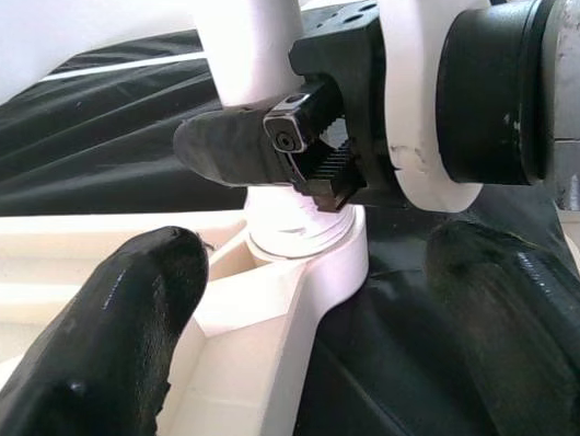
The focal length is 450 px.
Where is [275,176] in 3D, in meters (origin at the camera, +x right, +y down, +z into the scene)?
(-0.004, -0.012, 0.132)

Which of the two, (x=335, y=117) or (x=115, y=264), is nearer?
(x=115, y=264)

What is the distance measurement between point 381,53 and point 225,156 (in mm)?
61

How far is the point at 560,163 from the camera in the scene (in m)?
0.093

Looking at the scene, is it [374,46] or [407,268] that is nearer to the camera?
[374,46]

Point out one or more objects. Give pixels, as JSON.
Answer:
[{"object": "corner socket", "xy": [301, 236]}]

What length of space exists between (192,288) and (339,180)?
0.050 meters

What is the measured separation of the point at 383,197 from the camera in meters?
0.124

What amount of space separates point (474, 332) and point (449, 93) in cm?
5.2

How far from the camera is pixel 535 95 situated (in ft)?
0.298

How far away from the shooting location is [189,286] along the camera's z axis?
3.52 inches

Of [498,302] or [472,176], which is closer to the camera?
[498,302]

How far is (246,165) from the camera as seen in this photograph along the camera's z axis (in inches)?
5.45

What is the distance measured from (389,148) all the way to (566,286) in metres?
0.054

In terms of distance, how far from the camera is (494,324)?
7.1 centimetres

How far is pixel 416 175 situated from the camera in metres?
0.109

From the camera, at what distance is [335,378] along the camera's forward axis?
18.4cm

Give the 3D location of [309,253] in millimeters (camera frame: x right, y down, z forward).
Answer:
(8, 15, 195)
